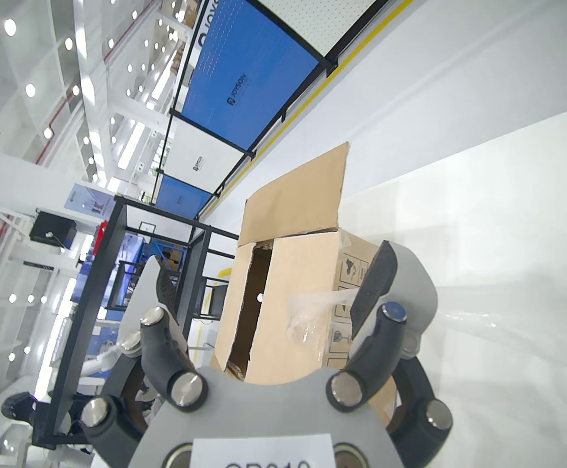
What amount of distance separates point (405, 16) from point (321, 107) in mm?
823

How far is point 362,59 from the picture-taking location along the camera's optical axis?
154.0 centimetres

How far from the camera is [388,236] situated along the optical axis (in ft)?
1.181

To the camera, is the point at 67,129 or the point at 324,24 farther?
the point at 67,129

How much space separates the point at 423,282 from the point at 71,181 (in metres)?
3.686

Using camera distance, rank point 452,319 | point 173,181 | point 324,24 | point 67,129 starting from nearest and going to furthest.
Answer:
point 452,319 → point 324,24 → point 173,181 → point 67,129

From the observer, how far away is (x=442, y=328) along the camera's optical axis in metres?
0.263

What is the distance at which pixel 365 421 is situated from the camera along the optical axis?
0.051 meters

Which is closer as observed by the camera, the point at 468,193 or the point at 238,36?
the point at 468,193

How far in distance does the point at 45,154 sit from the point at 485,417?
586.9 cm

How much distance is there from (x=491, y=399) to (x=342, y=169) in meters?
0.298

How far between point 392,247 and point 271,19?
2192 mm

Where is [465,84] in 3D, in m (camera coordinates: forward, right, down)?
(0.865, 0.841, -0.667)

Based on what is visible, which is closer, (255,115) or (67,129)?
(255,115)

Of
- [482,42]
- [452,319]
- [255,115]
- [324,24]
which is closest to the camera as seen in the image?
[452,319]

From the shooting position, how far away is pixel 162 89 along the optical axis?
15.778ft

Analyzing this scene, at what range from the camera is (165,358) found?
6.5cm

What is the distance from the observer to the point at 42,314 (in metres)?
3.576

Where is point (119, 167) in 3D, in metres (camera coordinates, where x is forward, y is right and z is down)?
(4.682, -3.559, -1.480)

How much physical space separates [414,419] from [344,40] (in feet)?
7.684

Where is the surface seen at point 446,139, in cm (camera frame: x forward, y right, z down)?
(88.8, 74.0, -41.4)

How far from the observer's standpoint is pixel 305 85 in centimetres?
197.6

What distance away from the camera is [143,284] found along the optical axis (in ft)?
0.314
